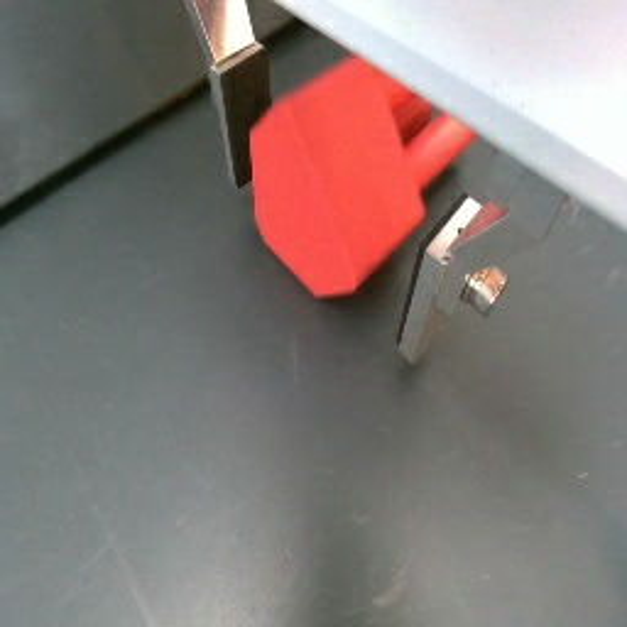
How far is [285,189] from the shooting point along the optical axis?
13.6 centimetres

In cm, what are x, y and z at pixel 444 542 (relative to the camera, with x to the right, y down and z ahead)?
(4.1, 5.2, 11.4)

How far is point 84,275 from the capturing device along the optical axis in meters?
0.164

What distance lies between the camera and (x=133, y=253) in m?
0.169

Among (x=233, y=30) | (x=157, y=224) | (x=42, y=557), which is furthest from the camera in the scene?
(x=157, y=224)

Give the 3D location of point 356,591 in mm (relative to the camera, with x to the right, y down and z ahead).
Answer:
(14, 60, 109)

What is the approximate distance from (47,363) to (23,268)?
4.5cm

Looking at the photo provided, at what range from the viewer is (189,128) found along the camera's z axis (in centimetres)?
20.9

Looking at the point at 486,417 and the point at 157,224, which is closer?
the point at 486,417

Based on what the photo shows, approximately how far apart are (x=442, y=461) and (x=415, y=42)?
0.313 feet

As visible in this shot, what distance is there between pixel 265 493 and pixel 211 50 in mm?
118

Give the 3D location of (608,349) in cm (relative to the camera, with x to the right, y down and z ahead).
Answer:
(11.3, 1.0, 14.1)

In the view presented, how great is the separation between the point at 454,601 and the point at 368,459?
0.124 feet

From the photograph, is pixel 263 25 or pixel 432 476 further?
pixel 263 25

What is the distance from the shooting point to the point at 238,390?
0.453 ft

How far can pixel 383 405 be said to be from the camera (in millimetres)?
134

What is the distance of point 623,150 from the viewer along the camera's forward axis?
0.052 meters

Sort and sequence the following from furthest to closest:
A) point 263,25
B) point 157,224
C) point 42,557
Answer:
point 263,25
point 157,224
point 42,557

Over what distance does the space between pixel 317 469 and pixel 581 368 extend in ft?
0.330

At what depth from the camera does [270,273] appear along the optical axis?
0.162 m

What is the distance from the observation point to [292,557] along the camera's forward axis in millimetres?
113

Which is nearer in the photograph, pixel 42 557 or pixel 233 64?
pixel 42 557
